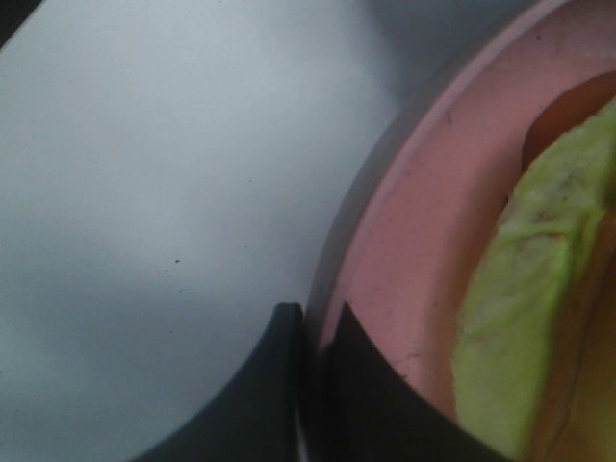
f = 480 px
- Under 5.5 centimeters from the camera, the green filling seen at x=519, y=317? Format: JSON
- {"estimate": false}
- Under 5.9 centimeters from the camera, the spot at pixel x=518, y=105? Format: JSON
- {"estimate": false}
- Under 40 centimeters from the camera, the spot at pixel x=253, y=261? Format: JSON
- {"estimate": true}
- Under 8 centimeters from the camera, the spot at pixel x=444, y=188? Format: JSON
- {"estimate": false}
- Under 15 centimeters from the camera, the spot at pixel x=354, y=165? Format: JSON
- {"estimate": false}
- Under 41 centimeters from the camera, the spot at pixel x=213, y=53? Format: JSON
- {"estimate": true}
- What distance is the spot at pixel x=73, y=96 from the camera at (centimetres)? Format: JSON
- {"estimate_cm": 18.6}
